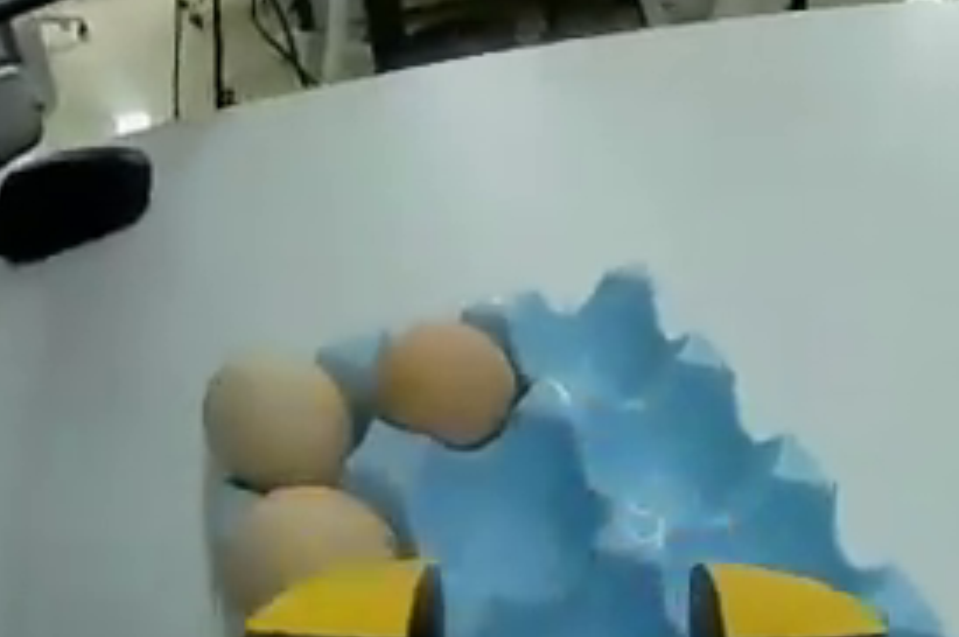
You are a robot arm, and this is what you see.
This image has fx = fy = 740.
**how wide the egg is? In centimeters, please.**
3.8 cm

